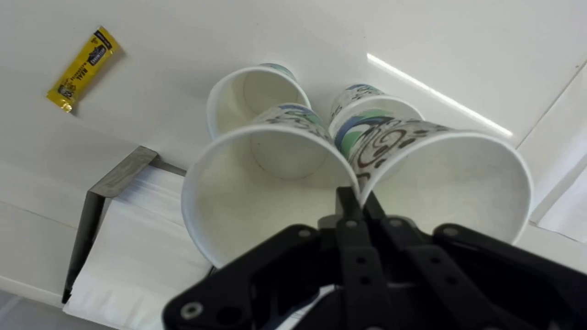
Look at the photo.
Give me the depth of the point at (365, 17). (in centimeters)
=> The camera is 34.1 centimeters from the point at (365, 17).
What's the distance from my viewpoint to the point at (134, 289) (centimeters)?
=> 37.8 centimeters or so.
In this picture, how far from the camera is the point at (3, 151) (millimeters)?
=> It's 418 millimeters away.
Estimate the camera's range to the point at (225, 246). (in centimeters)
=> Somewhere near 18.7 centimeters.
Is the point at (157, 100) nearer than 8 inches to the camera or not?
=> No
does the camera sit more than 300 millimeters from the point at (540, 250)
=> Yes
